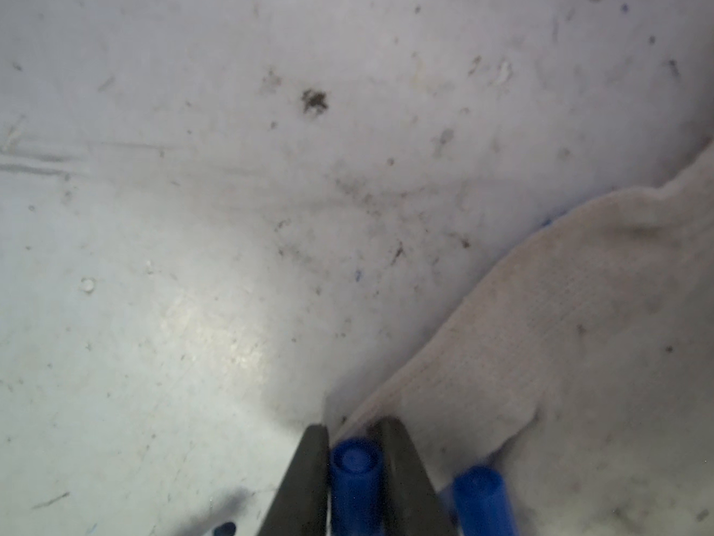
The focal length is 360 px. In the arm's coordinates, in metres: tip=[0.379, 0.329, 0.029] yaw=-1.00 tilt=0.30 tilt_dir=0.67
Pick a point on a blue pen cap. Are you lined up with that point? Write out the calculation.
Blue pen cap: at (481, 495)
Where the gripper would land: (346, 441)
Offset right in the picture ≈ 0.034 m
Offset up in the picture ≈ -0.009 m
Picture right, in the arm's axes = (cos(yaw), sin(yaw)) = (cos(-1.00), sin(-1.00)) = (0.540, -0.841)
Picture up, in the arm's axes = (-sin(yaw), cos(yaw)) = (0.841, 0.540)
Move = offset right * picture right + offset up * picture up = 0.034 * (0.540, -0.841) + (-0.009) * (0.841, 0.540) = (0.011, -0.033) m
Target = tip + move = (0.379, 0.329) + (0.011, -0.033) = (0.390, 0.296) m
Distance to move = sqrt(0.011^2 + (-0.033)^2) = 0.035 m
Lined up (within 0.02 m)? 0.035 >= 0.02, so no
